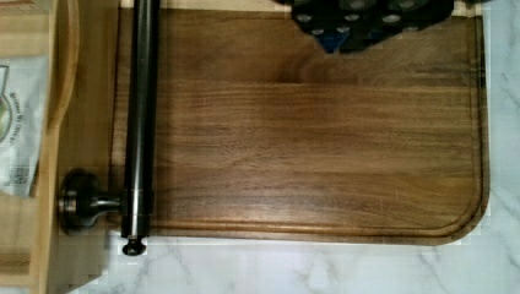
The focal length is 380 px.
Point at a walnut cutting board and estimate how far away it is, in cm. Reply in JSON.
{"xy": [321, 147], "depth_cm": 36.2}
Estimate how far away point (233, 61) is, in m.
0.375
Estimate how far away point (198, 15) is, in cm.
38.1
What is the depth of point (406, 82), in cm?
36.9
